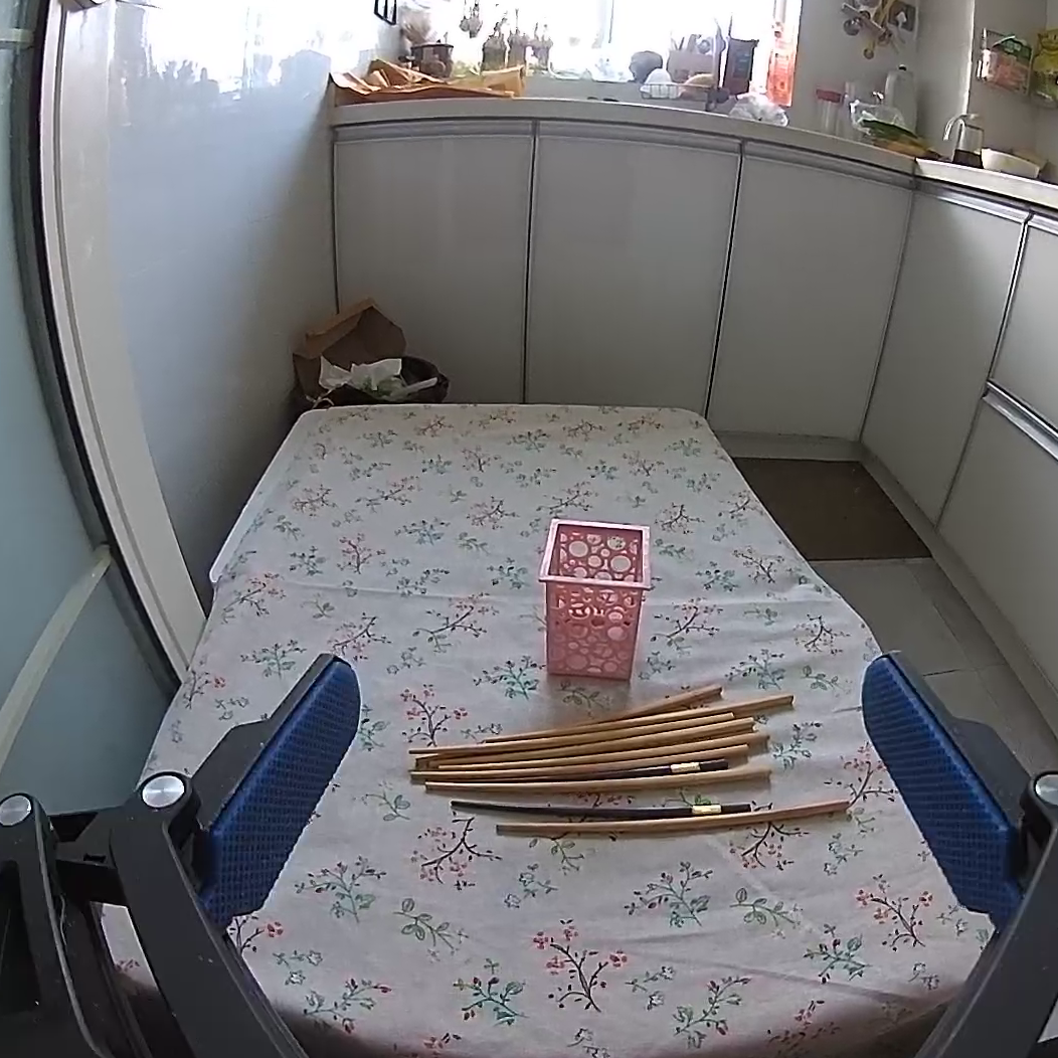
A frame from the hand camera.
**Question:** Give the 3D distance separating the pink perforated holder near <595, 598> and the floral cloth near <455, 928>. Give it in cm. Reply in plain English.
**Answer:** Measured point to point, the pink perforated holder near <595, 598> and the floral cloth near <455, 928> are 24.6 centimeters apart.

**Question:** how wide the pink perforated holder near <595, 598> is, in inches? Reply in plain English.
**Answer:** The pink perforated holder near <595, 598> measures 2.8 inches across.

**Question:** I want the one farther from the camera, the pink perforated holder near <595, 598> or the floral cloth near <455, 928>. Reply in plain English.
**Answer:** Of the pink perforated holder near <595, 598> and the floral cloth near <455, 928>, the camera is farther from the pink perforated holder.

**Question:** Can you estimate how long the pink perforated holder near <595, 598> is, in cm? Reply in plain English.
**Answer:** The longest side of the pink perforated holder near <595, 598> is approximately 12.5 centimeters.

